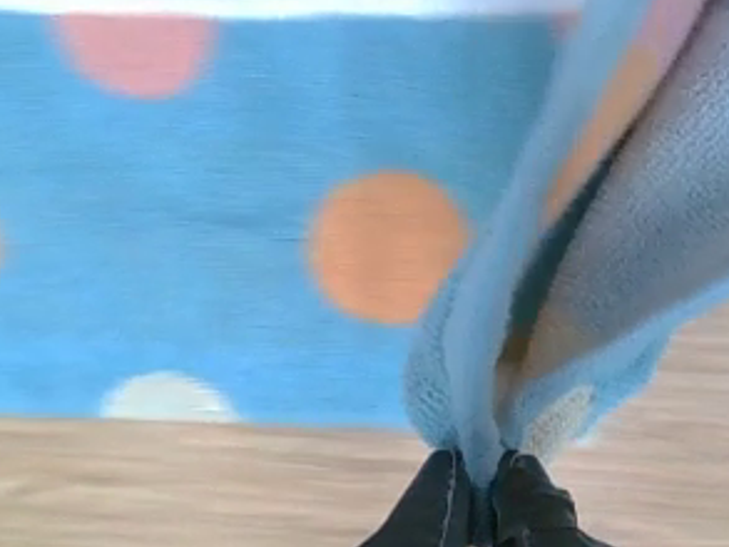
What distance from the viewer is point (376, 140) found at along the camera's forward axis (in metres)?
0.265

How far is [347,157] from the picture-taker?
26.8 centimetres

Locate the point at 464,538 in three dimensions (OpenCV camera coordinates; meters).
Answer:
(0.011, 0.029, 0.103)

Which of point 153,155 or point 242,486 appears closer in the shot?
point 153,155

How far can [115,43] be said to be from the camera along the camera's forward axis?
277 mm

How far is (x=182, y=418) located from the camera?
1.004 feet

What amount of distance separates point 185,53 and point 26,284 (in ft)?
0.274

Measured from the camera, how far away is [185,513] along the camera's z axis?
1.043 ft

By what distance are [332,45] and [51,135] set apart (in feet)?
0.275

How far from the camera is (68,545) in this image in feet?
1.083

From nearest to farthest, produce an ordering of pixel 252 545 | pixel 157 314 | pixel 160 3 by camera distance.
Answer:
1. pixel 160 3
2. pixel 157 314
3. pixel 252 545

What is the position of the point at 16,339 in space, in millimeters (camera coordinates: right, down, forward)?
(-100, 20, 299)

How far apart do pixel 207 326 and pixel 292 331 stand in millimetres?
25

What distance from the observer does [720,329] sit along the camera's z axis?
265 millimetres

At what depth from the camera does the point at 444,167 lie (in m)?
0.265

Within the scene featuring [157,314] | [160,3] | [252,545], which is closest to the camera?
[160,3]

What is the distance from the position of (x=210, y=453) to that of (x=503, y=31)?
0.510 ft

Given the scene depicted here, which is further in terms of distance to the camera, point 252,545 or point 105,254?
point 252,545

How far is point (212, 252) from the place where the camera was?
0.283 m

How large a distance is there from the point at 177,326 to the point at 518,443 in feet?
0.535

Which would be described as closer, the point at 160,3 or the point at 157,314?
the point at 160,3

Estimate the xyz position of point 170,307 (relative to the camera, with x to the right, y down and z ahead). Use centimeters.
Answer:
(-5.5, 1.0, 29.1)

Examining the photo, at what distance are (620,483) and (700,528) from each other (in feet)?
0.095
